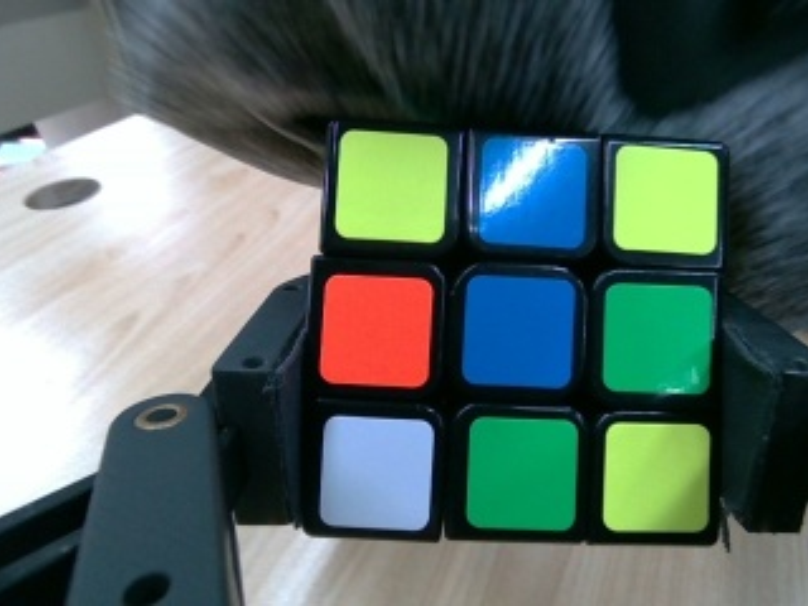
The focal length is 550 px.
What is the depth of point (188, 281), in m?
0.302
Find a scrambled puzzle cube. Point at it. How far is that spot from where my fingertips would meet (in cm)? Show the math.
Where the fingertips would meet: pixel (488, 334), depth ≈ 11.2 cm
Scrambled puzzle cube: pixel (511, 390), depth ≈ 8.4 cm
Ahead = object depth − fingertip depth = 8.4 − 11.2 = -2.8 cm
Right of the fingertips ≈ 0.1 cm
Down from the fingertips ≈ 0.7 cm
Distance = √(ahead² + right² + down²) = √((-2.8)² + 0.1² + 0.7²) = 2.9 cm
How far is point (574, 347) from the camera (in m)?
0.084
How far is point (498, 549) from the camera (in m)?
0.180
